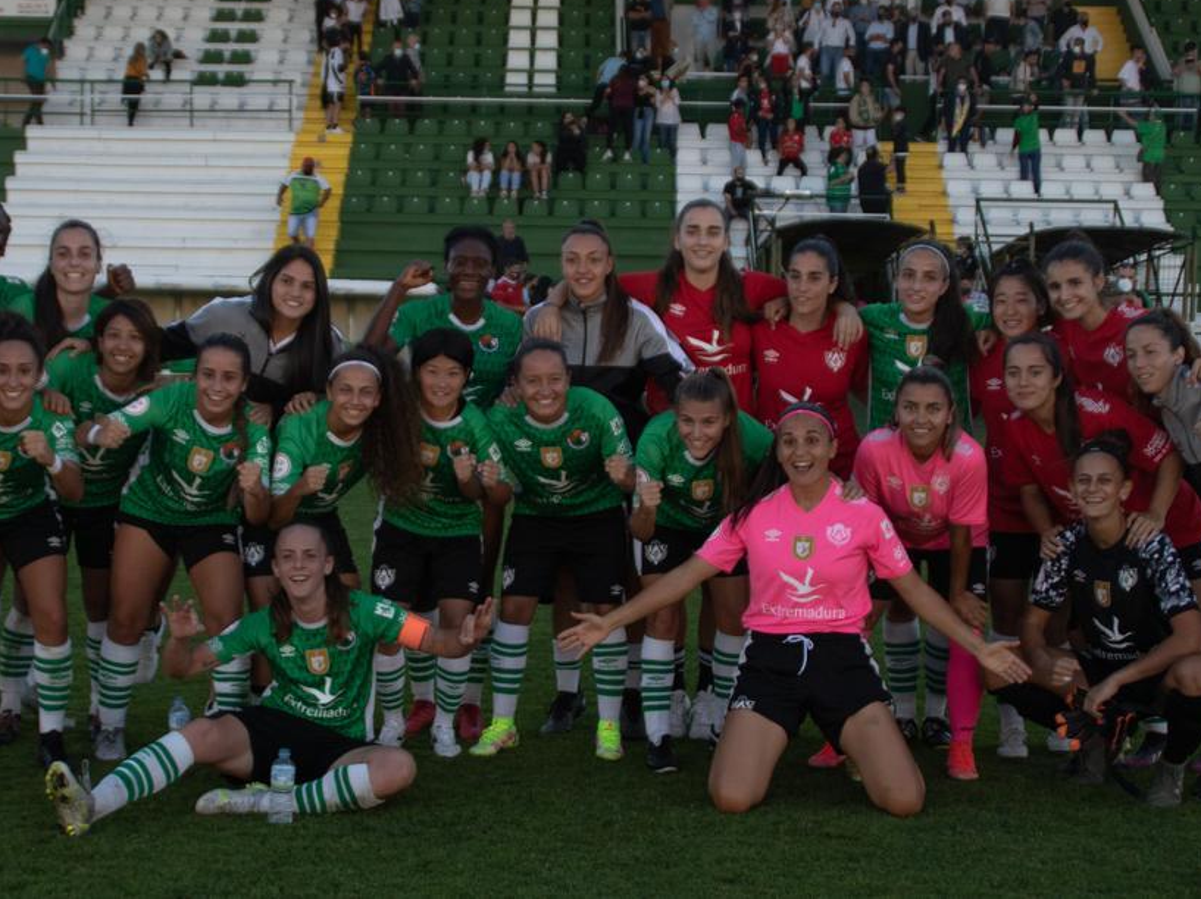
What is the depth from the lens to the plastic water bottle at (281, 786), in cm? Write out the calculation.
Edge pixels: (281, 748), (280, 823)
Physical size across the view: about 22.9 cm
Size in pixels = sqrt((281 - 280)^2 + (823 - 748)^2) = 75 px
Focal length: about 1700 px
Distance = focal length * physical size / size in pixels = 1700 * 22.9 / 75 = 519.1 cm
